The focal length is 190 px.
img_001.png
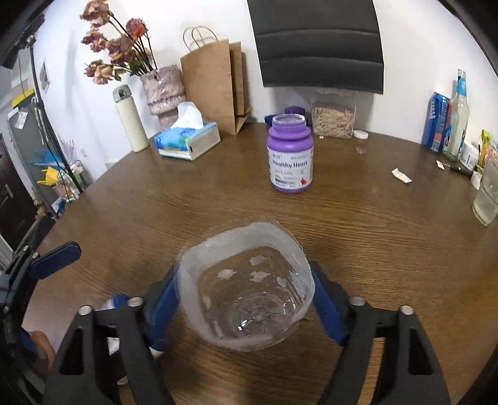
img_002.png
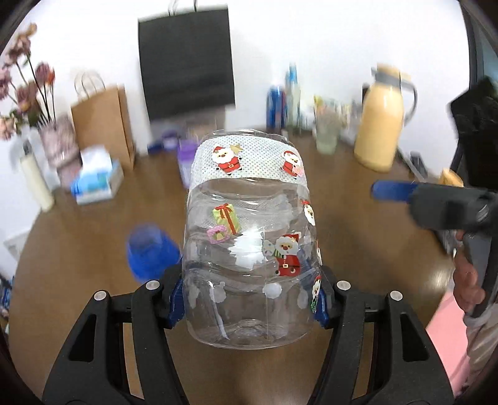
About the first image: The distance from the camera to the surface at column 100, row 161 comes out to one hundred nine centimetres.
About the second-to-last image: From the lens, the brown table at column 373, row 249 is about seventeen centimetres away.
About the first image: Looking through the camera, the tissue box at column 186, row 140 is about thirty-six centimetres away.
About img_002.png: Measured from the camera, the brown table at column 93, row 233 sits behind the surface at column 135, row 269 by fourteen centimetres.
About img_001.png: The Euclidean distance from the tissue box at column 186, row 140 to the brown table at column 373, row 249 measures thirty-seven centimetres.
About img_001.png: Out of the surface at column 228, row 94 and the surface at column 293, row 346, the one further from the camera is the surface at column 228, row 94.
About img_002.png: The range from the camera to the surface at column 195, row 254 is eight centimetres.
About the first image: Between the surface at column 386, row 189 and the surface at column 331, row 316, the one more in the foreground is the surface at column 331, row 316.
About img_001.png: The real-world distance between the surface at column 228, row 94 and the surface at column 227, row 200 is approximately thirty centimetres.
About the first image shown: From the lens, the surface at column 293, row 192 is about twenty-six centimetres away.
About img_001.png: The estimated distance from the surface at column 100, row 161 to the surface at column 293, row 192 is one hundred forty-five centimetres.
